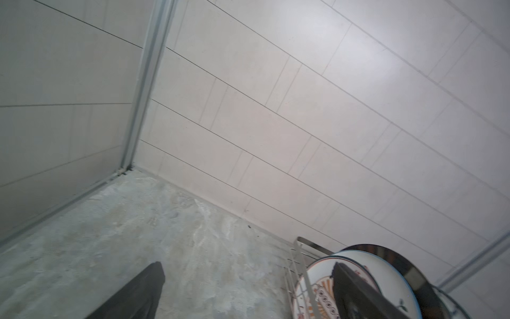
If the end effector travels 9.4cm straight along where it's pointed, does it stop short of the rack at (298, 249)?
Yes.
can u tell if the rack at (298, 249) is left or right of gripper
right
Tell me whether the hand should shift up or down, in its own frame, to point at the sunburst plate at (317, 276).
down
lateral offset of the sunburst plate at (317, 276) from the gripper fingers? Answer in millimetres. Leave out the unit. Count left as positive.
-165
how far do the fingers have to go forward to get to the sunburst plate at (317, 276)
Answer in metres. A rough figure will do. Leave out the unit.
0.20
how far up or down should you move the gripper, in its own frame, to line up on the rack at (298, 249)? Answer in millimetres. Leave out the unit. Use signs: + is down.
247
